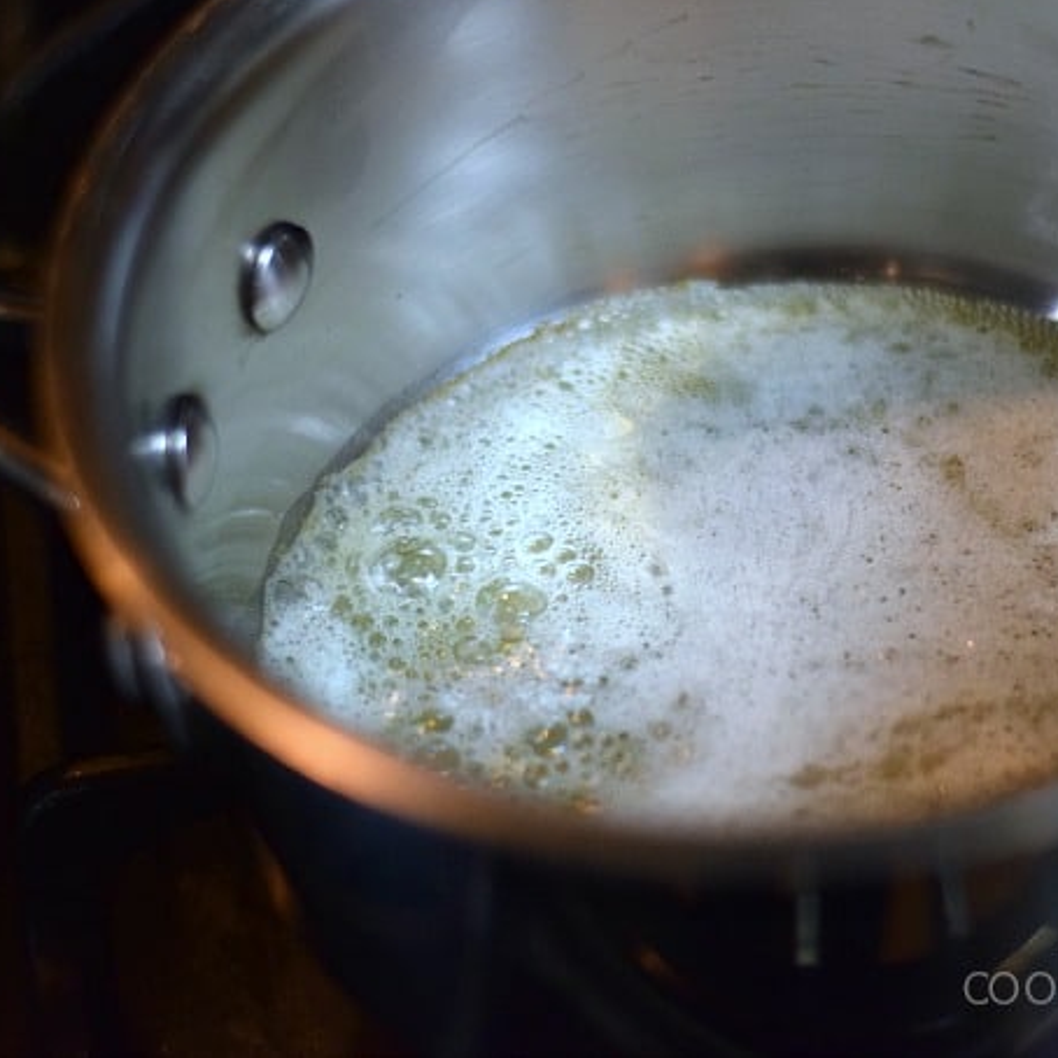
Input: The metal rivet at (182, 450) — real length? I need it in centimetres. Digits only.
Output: 1.5
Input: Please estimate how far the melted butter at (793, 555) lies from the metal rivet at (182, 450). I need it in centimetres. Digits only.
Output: 9.5
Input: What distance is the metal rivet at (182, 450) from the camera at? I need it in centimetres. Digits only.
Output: 35.8
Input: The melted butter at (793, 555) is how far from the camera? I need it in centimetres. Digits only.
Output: 40.2
